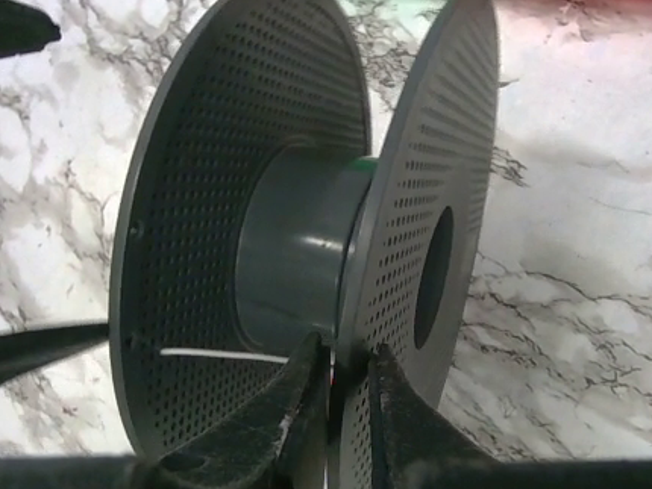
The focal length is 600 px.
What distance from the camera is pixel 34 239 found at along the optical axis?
0.479 m

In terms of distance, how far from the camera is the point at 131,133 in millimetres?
445

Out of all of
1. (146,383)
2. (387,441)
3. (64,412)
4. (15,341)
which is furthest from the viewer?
(64,412)

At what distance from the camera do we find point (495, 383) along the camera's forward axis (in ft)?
0.988

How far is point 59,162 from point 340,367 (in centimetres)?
41.0

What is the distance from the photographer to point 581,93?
0.301 meters

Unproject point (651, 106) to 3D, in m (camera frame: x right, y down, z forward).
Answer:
(0.161, -0.069, 0.285)

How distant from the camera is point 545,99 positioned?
310 millimetres

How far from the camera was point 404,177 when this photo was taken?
0.144m

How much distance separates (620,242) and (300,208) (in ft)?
0.584

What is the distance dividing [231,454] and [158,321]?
0.322 feet

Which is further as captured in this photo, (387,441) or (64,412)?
(64,412)

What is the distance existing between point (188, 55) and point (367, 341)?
9.2 centimetres

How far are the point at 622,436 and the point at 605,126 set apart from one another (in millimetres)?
155

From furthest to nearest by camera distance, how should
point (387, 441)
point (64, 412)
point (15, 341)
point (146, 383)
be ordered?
point (64, 412)
point (146, 383)
point (15, 341)
point (387, 441)

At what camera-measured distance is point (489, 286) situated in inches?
12.20

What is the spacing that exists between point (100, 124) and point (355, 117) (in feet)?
0.926

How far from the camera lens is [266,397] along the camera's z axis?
0.346ft

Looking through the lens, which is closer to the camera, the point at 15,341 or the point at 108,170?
the point at 15,341

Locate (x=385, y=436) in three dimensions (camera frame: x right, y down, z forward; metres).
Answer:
(0.009, 0.028, 0.085)

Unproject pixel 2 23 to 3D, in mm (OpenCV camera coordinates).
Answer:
(-84, -58, 165)

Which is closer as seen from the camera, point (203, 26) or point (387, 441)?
point (387, 441)

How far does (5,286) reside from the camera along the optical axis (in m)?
0.488
